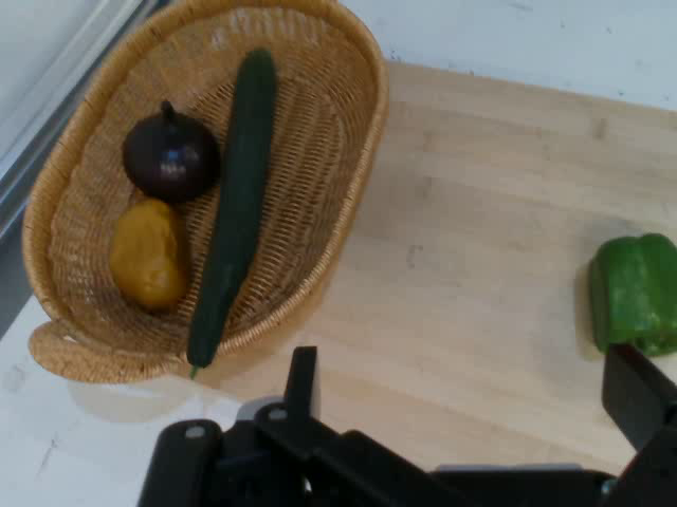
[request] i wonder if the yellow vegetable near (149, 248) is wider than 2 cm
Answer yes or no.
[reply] yes
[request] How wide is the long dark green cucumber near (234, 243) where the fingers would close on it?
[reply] approximately 3.4 cm
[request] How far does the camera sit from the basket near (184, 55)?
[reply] approximately 62.2 cm
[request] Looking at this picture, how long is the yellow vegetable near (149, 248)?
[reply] approximately 9.1 cm
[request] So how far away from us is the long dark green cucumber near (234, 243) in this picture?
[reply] approximately 48.5 cm
